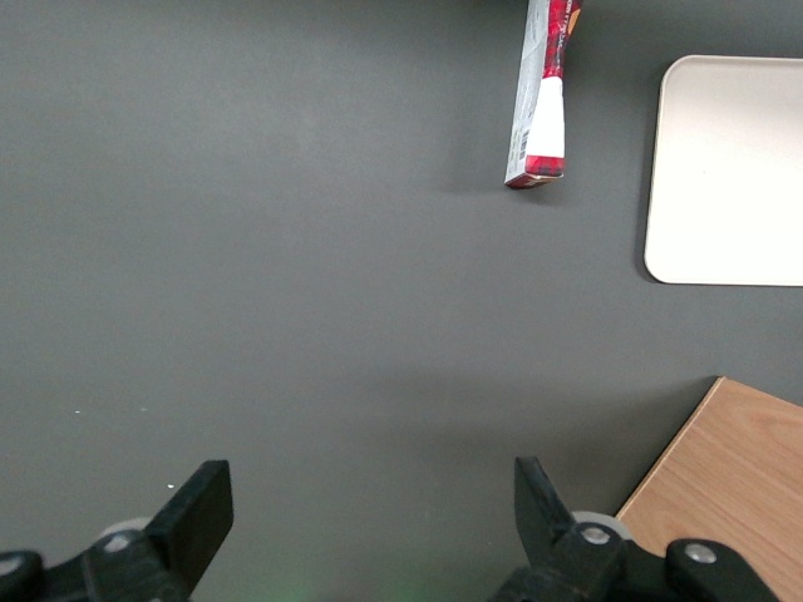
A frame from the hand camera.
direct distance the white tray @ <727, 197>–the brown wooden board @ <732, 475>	32.5cm
